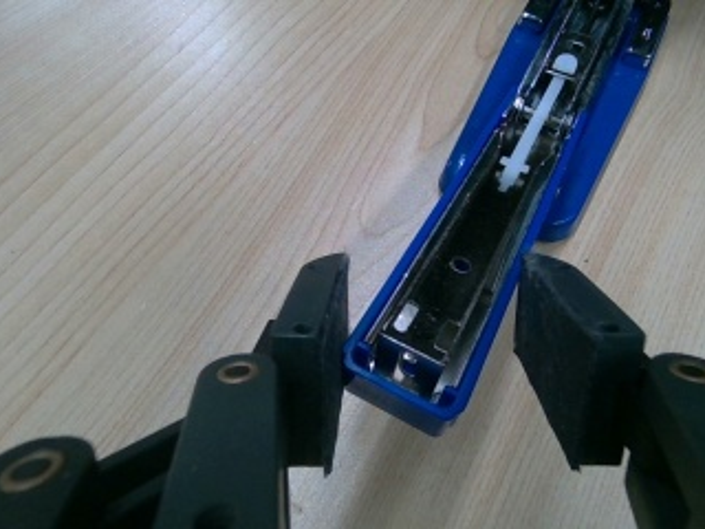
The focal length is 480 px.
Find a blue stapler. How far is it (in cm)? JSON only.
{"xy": [527, 159], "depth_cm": 13.0}
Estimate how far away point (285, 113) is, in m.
0.194
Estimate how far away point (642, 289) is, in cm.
15.7
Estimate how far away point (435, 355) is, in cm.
8.4
